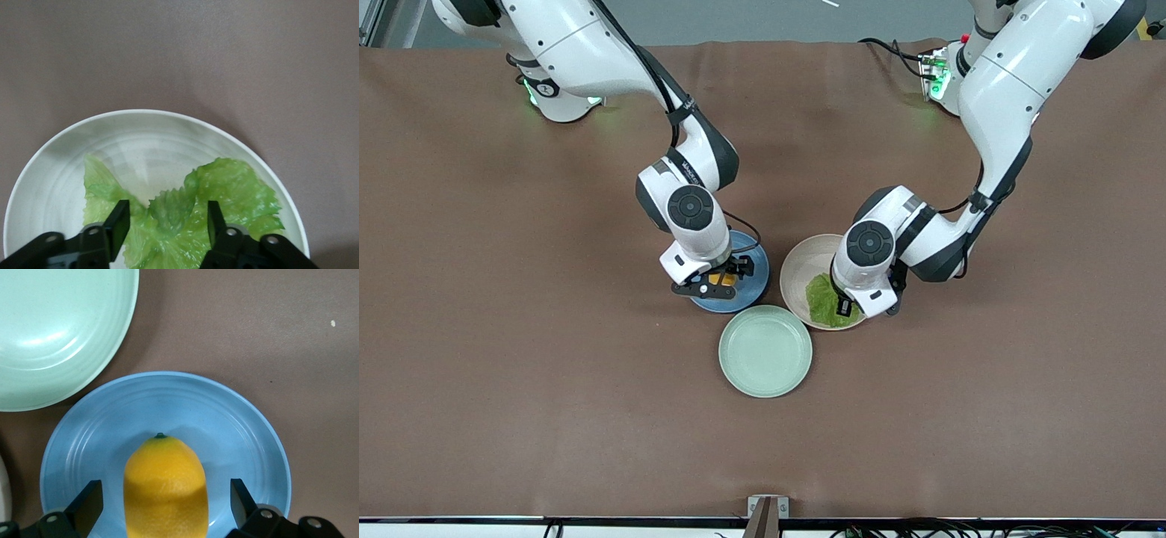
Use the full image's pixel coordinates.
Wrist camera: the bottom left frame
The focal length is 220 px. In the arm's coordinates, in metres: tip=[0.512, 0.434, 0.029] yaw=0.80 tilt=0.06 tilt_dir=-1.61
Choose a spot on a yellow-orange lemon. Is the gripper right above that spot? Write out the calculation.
Yellow-orange lemon: pixel (165, 484)
Where the gripper would land: (166, 483)
Offset right in the picture ≈ 0.002 m
Offset up in the picture ≈ 0.013 m
Picture right, in the arm's axes = (cos(yaw), sin(yaw)) = (cos(0.80), sin(0.80)) = (0.697, 0.717)
Picture up, in the arm's axes = (-sin(yaw), cos(yaw)) = (-0.717, 0.697)
Move = offset right × picture right + offset up × picture up = 0.002 × (0.697, 0.717) + 0.013 × (-0.717, 0.697) = (-0.008, 0.010) m
Goal = tip + move = (0.512, 0.434) + (-0.008, 0.010) = (0.504, 0.444) m
Length of the move = √((-0.008)² + 0.010²) = 0.013 m
Lined up (within 0.02 m)? 0.013 < 0.02, so yes
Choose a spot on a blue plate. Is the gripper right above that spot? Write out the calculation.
Blue plate: pixel (241, 437)
Where the gripper would land: (166, 483)
Offset right in the picture ≈ 0.058 m
Offset up in the picture ≈ 0.032 m
Picture right, in the arm's axes = (cos(yaw), sin(yaw)) = (cos(0.80), sin(0.80)) = (0.697, 0.717)
Picture up, in the arm's axes = (-sin(yaw), cos(yaw)) = (-0.717, 0.697)
Move = offset right × picture right + offset up × picture up = 0.058 × (0.697, 0.717) + 0.032 × (-0.717, 0.697) = (0.017, 0.064) m
Goal = tip + move = (0.512, 0.434) + (0.017, 0.064) = (0.529, 0.498) m
Length of the move = √(0.017² + 0.064²) = 0.066 m
Lined up (within 0.02 m)? 0.066 ≥ 0.02, so no
